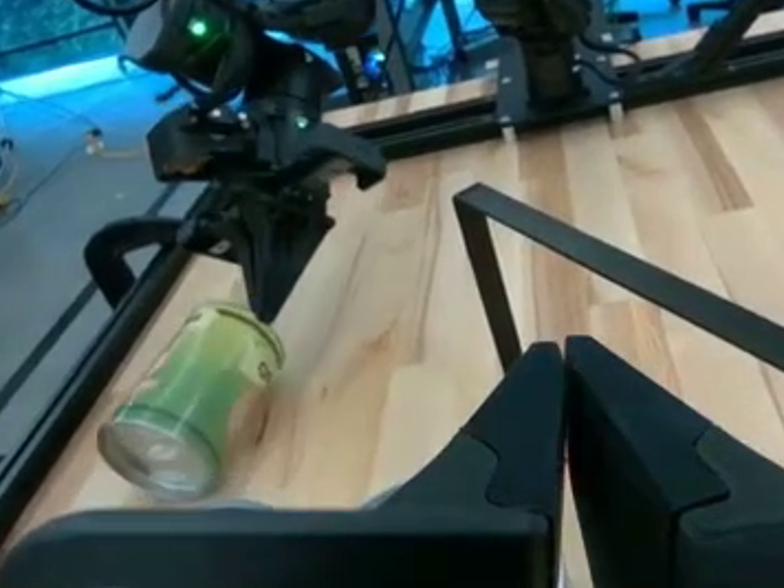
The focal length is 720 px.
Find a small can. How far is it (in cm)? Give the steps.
Pixel: (192, 406)
Opposite edges: (152, 367), (239, 435)
Span in the image = √((239 - 152)² + (435 - 367)²) = 110 px
Physical span ≈ 6.2 cm
Depth = focal length × physical span / span in the image = 720 × 6.2 / 110 = 40.6 cm
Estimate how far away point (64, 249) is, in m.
2.93
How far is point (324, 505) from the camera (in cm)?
38.6
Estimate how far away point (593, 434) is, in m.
0.08
